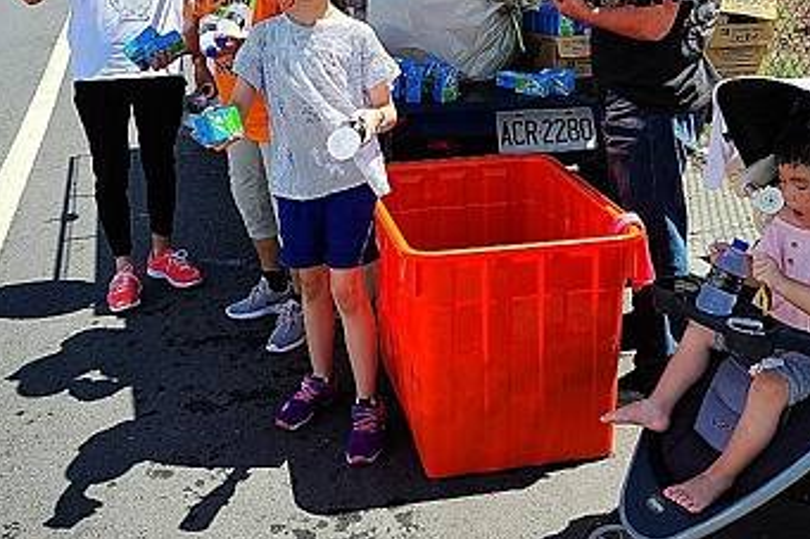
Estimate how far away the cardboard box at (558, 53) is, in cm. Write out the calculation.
Edges: (526, 55), (590, 56)
Physical size ≈ 26.9 cm
Apparent size = √((590 - 526)² + (56 - 55)²) = 64 px
Focal length ≈ 1050 px
Depth = focal length × physical size / apparent size = 1050 × 26.9 / 64 = 441.3 cm
